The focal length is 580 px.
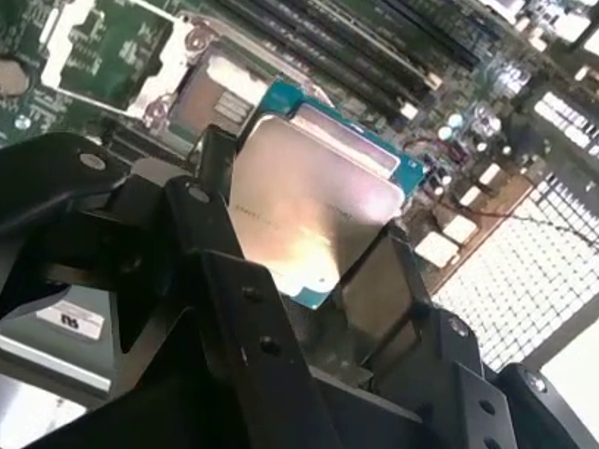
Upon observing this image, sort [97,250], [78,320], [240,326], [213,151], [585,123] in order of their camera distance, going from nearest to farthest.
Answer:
[240,326] < [97,250] < [213,151] < [78,320] < [585,123]

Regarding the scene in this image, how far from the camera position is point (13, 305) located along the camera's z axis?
93mm

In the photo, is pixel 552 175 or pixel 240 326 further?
pixel 552 175

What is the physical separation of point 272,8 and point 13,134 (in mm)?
171

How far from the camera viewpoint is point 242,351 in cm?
7.4

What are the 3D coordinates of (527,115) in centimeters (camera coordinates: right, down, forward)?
(13.2, -6.3, 33.9)

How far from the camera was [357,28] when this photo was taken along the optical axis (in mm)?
317

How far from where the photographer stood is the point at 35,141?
0.10 m

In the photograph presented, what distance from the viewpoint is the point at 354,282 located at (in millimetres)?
152

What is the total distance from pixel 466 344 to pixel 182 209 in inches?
2.34

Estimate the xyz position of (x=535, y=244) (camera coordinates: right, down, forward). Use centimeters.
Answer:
(12.4, 1.0, 31.0)

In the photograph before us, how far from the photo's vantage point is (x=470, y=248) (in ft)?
1.16

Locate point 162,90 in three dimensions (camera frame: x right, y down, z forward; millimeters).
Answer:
(-77, -75, 321)

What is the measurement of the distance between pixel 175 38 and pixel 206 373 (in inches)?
10.40

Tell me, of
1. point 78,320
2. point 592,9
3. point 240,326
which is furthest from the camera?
point 592,9

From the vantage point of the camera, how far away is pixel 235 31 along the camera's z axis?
0.32 m

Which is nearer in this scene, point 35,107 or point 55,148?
point 55,148

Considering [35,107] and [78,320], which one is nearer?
[78,320]

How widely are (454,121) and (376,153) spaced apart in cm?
21.9

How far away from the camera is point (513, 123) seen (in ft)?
1.16

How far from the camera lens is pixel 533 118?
0.33 m

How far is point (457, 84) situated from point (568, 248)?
0.11 meters

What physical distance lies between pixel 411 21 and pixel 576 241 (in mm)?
140
